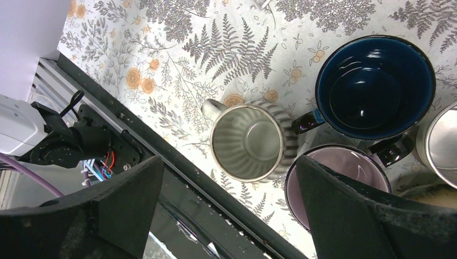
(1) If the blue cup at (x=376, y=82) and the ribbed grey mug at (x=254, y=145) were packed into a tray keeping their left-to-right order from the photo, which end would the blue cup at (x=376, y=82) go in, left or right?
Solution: Right.
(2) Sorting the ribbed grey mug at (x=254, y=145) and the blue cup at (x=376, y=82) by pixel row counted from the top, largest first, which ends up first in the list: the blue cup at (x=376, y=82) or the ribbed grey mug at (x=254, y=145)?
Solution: The ribbed grey mug.
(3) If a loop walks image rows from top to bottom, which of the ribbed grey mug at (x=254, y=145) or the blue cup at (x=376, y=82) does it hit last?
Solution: The ribbed grey mug.
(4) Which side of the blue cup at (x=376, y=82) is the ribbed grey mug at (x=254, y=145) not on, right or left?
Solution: Right.
